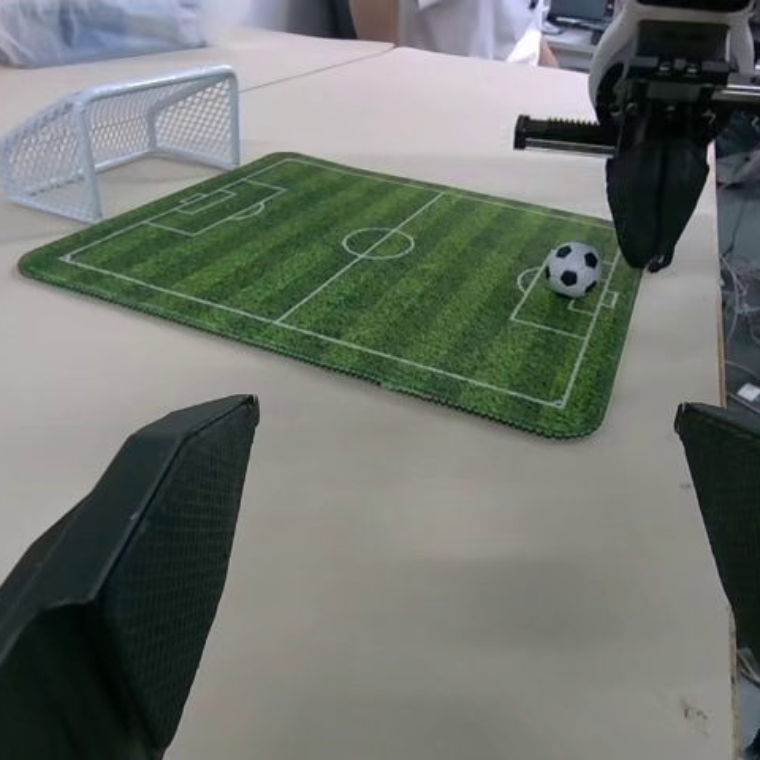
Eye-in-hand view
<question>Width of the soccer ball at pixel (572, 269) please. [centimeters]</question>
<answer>2.1</answer>
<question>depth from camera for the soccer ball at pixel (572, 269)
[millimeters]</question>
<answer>243</answer>
